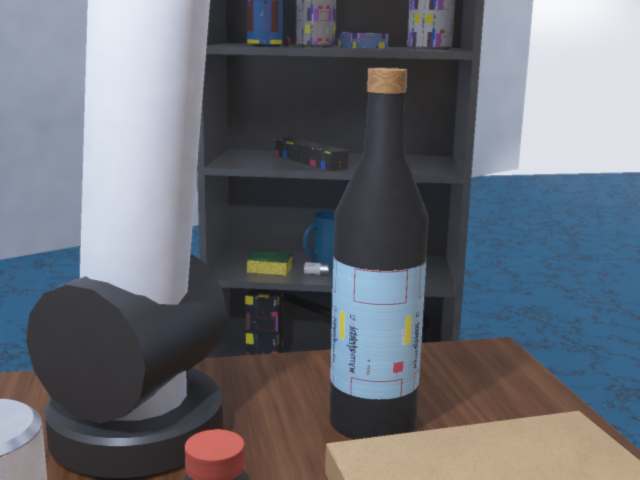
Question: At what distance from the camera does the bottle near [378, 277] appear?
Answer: The bottle near [378, 277] sits about 60cm away.

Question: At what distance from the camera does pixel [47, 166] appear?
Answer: Pixel [47, 166] sits about 333cm away.

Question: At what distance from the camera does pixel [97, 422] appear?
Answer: Pixel [97, 422] sits about 57cm away.

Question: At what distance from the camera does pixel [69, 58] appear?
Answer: Pixel [69, 58] sits about 329cm away.

